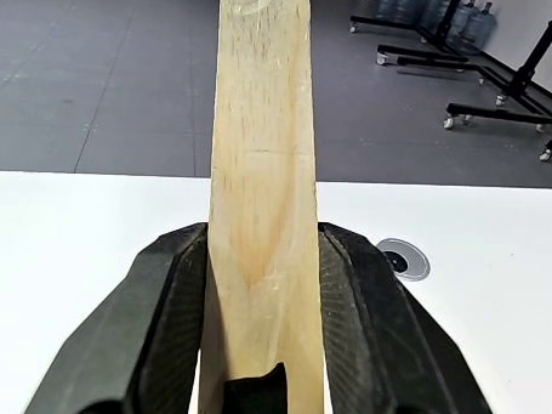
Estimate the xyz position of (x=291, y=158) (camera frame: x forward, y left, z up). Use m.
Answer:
(0.097, -0.004, 0.013)

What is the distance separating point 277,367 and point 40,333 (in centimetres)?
27.9

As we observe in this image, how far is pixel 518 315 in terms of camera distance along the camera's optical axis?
1.222 feet

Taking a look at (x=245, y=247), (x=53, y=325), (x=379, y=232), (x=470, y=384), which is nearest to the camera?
(x=470, y=384)

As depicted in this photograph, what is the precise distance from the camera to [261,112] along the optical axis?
10.1 cm

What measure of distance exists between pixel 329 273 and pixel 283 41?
69 mm

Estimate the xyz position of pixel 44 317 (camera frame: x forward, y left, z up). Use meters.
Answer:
(0.293, 0.185, -0.088)

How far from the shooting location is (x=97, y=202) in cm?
39.6

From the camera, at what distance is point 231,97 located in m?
0.103

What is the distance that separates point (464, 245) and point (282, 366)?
1.370 feet

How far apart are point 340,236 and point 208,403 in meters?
0.046

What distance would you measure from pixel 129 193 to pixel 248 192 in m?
0.357

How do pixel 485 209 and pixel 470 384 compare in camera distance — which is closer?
pixel 470 384

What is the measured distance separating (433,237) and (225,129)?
399 millimetres

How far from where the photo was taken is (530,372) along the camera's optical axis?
32.6 cm

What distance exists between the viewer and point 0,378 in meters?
0.255

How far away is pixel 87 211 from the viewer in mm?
383

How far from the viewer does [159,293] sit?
66mm

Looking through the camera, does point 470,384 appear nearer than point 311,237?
Yes

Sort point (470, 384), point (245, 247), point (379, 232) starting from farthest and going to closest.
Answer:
point (379, 232)
point (245, 247)
point (470, 384)

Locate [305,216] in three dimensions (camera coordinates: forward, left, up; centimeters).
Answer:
(9.2, -0.7, -0.2)

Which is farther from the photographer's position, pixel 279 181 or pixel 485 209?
pixel 485 209

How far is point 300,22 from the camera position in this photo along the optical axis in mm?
109
